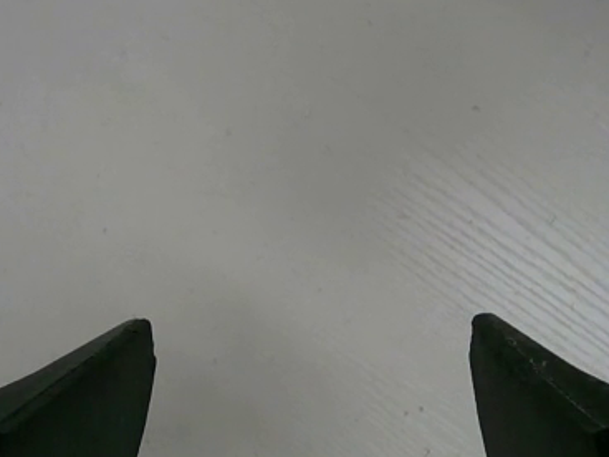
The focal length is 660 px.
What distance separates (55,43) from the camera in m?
0.33

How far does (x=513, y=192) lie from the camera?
293mm

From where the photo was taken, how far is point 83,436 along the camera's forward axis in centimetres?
10.7

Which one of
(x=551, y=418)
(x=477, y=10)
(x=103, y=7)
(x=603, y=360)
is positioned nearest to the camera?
(x=551, y=418)

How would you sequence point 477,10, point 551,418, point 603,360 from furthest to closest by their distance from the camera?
point 477,10 → point 603,360 → point 551,418

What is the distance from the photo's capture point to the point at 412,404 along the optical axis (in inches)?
11.26

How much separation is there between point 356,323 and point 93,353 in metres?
0.19

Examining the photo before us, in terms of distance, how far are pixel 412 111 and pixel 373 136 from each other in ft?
0.07

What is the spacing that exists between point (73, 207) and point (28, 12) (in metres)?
0.10

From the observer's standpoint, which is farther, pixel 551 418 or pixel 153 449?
pixel 153 449

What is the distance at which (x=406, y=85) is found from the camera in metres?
0.30

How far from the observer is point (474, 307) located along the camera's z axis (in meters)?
0.29

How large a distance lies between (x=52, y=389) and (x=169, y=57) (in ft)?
0.80

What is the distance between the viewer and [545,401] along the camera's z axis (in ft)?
0.31

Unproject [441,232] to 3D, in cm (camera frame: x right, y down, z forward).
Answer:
(6.2, 0.2, 29.4)

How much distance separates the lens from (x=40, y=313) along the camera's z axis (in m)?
0.31

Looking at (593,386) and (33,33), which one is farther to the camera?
(33,33)

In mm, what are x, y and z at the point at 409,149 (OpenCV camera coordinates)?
(49, -36, 301)

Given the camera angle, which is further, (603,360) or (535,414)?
(603,360)

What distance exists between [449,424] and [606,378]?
72mm

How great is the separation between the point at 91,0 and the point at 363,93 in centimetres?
14.2

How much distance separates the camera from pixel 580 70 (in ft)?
0.97

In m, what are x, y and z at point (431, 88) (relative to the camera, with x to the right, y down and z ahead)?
(0.059, -0.065, 0.303)
